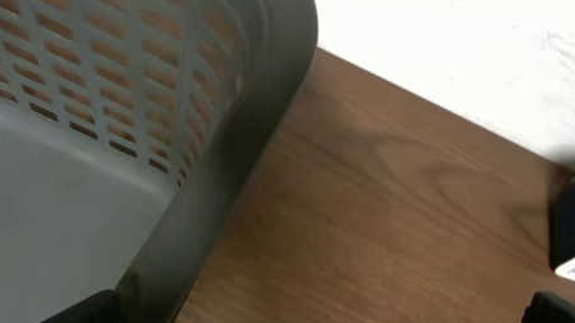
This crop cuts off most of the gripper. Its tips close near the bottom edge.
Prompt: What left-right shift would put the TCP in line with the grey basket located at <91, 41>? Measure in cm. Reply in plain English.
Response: The arm's lateral step to align the jaws with the grey basket located at <91, 41> is 13.7 centimetres to the left.

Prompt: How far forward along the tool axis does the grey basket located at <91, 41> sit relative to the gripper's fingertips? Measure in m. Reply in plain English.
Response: The forward offset of the grey basket located at <91, 41> from the gripper's fingertips along the gripper's axis is 0.188 metres.

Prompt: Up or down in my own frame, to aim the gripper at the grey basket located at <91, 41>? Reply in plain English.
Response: In gripper coordinates, pointing straight at the grey basket located at <91, 41> requires the gripper to move up.

